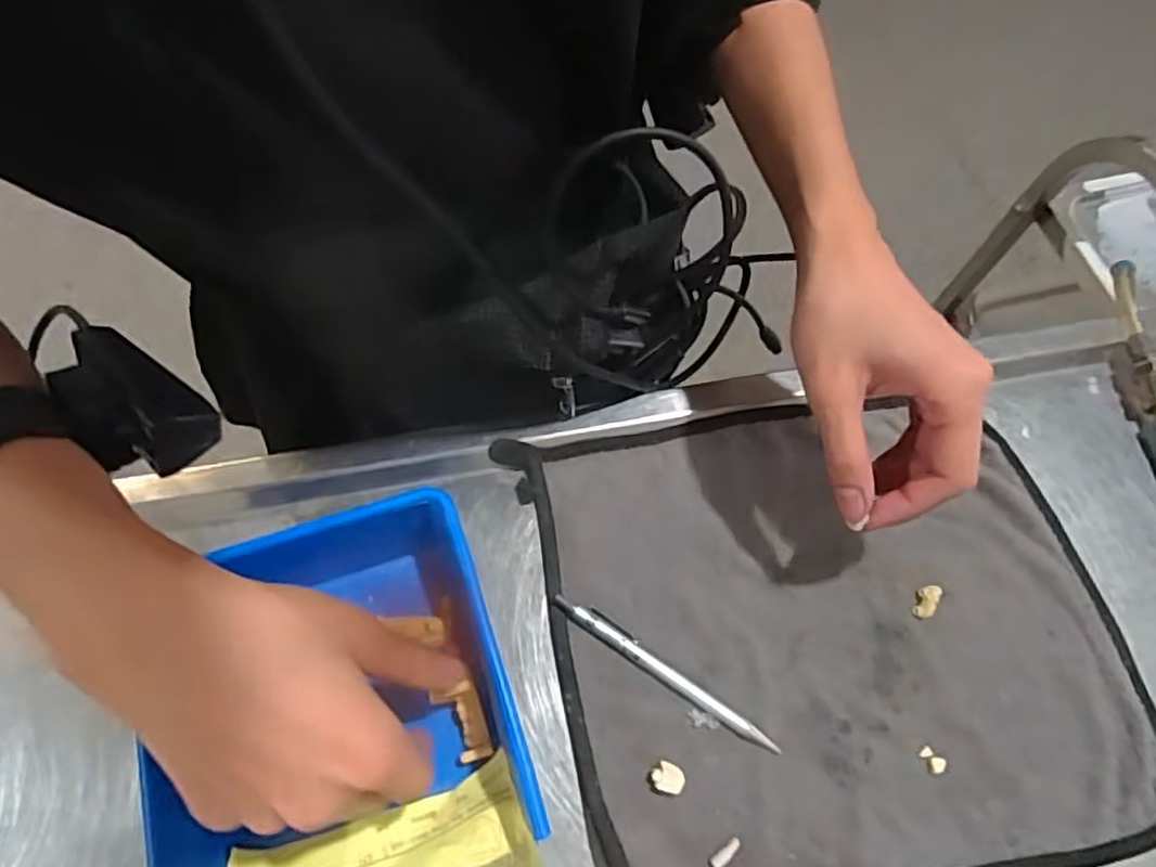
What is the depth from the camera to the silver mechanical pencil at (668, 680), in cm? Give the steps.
Edges: (555, 596), (782, 754)
Real size across the line of sight ≈ 14.6 cm
Apparent size = √((782 - 555)² + (754 - 596)²) = 277 px
Focal length ≈ 720 px
Distance = focal length · real size / apparent size = 720 · 14.6 / 277 = 37.9 cm
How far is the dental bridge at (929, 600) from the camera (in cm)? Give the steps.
Edges: (928, 585), (928, 618)
Real size across the line of sight ≈ 1.9 cm
Apparent size = 618 - 585 = 33 px
Distance = focal length · real size / apparent size = 720 · 1.9 / 33 = 41.5 cm
